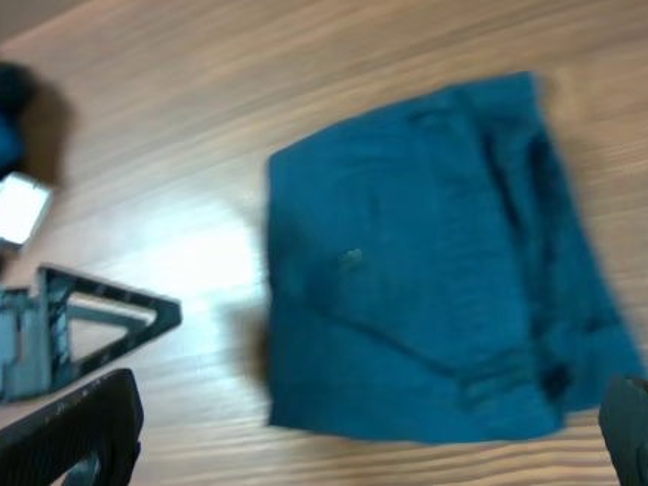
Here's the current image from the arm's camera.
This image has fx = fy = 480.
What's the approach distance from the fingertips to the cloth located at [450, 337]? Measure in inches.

7.7

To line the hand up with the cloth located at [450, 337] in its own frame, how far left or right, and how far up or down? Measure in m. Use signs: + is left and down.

[-0.046, 0.140]

